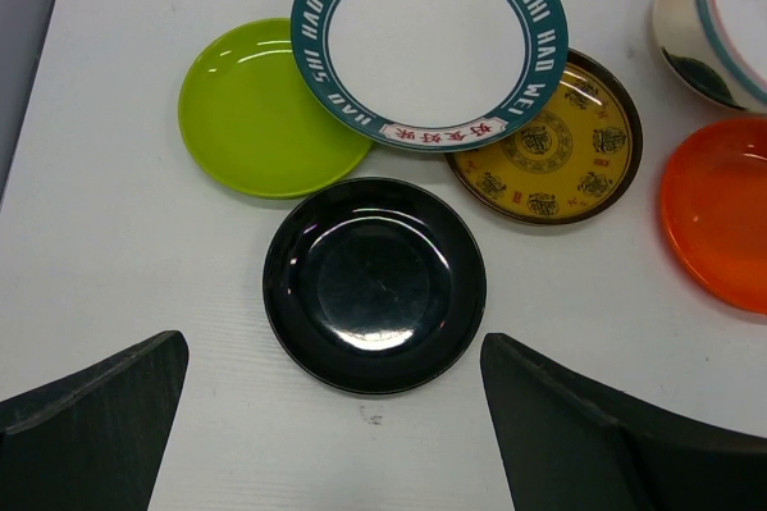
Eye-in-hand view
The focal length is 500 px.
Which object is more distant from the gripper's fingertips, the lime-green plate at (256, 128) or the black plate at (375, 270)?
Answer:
lime-green plate
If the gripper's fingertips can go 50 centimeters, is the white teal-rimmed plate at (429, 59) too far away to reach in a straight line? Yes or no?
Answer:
no
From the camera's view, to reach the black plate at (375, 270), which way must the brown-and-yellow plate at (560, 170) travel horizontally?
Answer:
left
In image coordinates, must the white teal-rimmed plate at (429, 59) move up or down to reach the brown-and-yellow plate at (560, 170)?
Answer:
down
